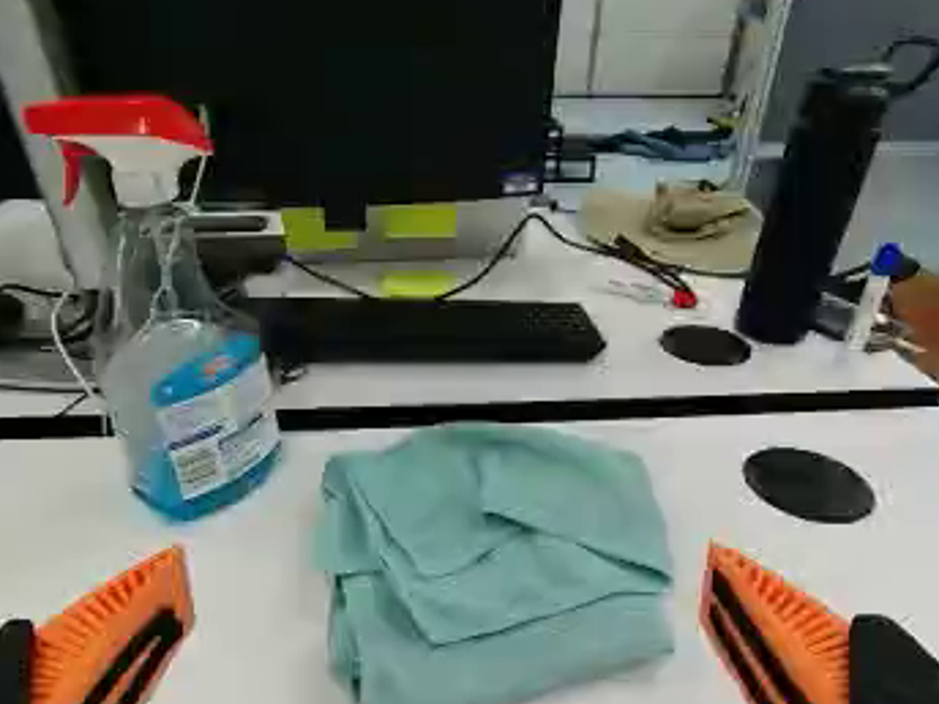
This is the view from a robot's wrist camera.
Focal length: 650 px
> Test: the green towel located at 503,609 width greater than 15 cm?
Yes.
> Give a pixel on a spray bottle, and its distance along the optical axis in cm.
192,383, 42 cm
